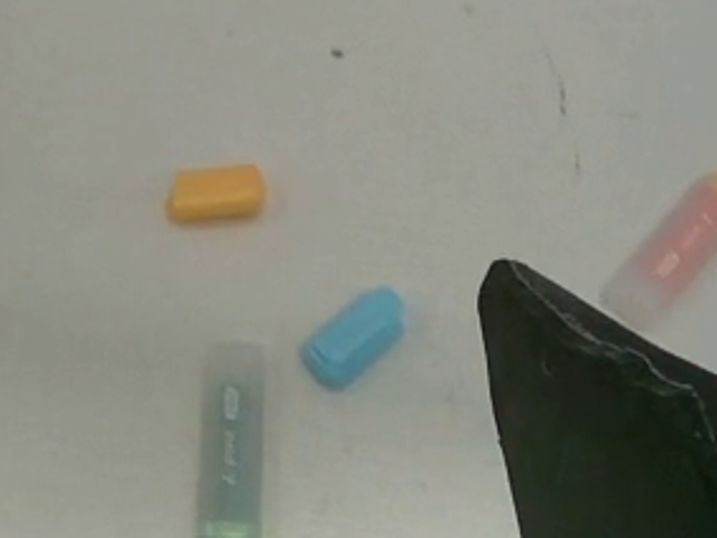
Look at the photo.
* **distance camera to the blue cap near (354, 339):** 40.8 centimeters
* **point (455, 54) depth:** 49.2 centimeters
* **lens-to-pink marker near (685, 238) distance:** 44.0 centimeters
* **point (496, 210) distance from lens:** 45.5 centimeters
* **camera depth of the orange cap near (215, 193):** 43.3 centimeters
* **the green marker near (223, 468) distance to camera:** 38.7 centimeters
